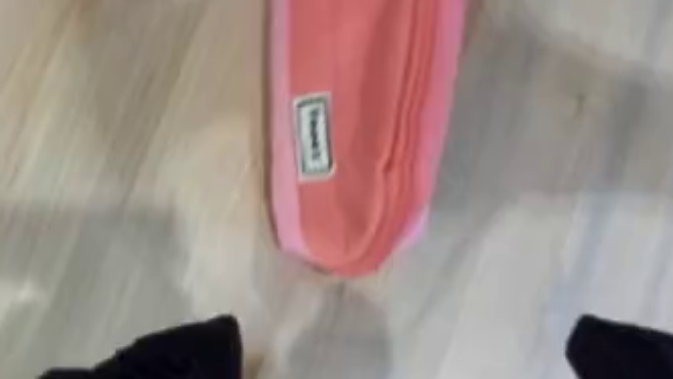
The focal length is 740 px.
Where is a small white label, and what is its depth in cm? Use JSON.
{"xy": [315, 104], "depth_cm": 32.4}
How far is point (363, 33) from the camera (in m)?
0.32
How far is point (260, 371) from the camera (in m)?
0.36
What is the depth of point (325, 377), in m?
0.37
